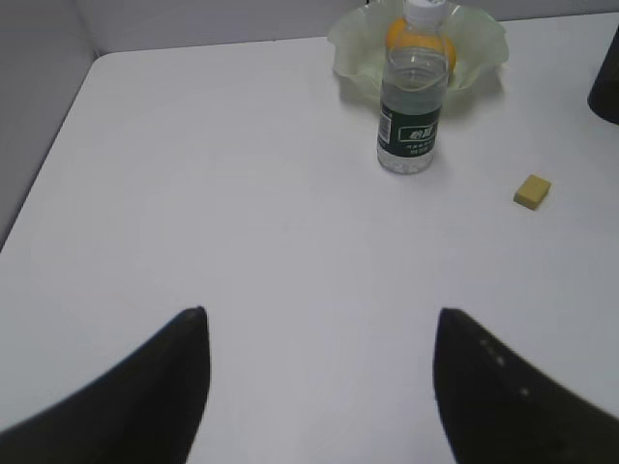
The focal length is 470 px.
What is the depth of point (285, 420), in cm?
33.6
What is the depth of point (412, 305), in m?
0.39
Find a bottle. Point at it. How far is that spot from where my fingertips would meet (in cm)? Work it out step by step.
Where the fingertips would meet: at (318, 340), depth ≈ 12.0 cm
Bottle: at (416, 72), depth ≈ 41.4 cm
Forward = object depth - fingertip depth = 41.4 - 12.0 = 29.4 cm
Right of the fingertips ≈ 9.0 cm
Down from the fingertips ≈ -15.5 cm
Distance = sqrt(forward^2 + right^2 + down^2) = sqrt(29.4^2 + 9.0^2 + (-15.5)^2) = 34.4 cm
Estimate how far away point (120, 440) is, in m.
0.07
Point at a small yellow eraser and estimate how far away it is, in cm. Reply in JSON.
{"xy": [532, 192], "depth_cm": 45.1}
